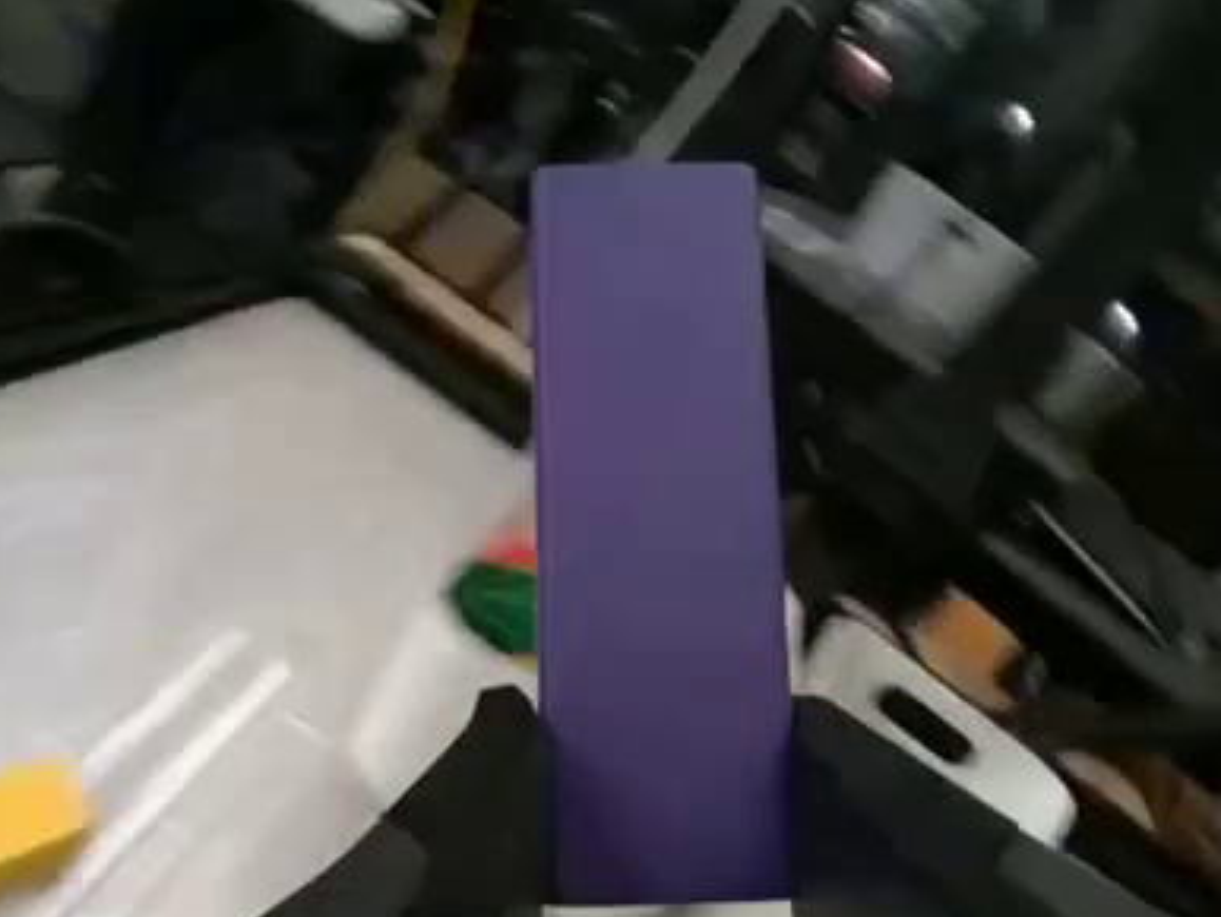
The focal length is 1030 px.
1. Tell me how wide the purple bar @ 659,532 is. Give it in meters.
about 0.023 meters
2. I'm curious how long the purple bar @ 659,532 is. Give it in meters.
about 0.072 meters
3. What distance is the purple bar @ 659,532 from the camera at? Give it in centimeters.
about 9.8 centimeters
